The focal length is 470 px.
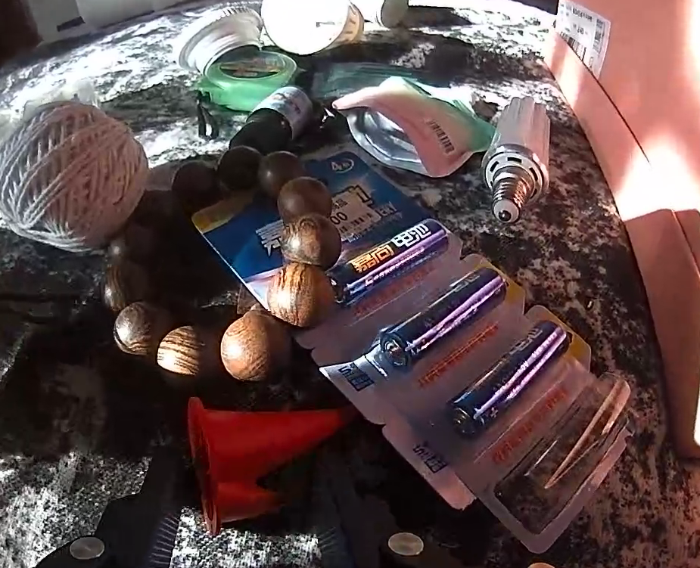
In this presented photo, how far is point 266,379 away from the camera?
0.13 metres

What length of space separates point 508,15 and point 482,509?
1.476 ft

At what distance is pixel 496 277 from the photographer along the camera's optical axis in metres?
0.15

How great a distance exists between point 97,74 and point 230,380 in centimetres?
30.6

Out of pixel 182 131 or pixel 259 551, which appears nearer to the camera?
pixel 259 551

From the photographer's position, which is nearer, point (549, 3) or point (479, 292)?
point (479, 292)

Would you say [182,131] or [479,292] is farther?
[182,131]

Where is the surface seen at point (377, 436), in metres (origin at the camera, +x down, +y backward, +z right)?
(0.042, -0.124, 0.009)

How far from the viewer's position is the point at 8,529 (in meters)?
0.10

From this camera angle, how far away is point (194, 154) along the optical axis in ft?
0.71

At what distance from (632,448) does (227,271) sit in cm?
15.0

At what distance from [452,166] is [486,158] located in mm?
18

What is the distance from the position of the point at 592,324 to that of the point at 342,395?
3.75 inches

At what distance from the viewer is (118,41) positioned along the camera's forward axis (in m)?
0.36

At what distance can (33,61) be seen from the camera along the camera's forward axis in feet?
1.22

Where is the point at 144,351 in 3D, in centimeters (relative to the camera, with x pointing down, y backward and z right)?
(2.0, -13.2, -6.3)

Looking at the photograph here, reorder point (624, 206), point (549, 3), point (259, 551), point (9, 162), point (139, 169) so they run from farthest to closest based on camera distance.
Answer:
point (549, 3), point (624, 206), point (139, 169), point (9, 162), point (259, 551)

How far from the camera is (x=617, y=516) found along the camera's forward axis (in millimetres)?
107

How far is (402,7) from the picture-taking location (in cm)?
34.0

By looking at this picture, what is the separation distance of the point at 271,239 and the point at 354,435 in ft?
0.26

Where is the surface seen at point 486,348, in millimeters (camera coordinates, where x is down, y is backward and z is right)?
(19, -140, 43)

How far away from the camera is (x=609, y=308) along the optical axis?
0.16 meters

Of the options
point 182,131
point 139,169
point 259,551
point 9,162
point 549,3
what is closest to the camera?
point 259,551
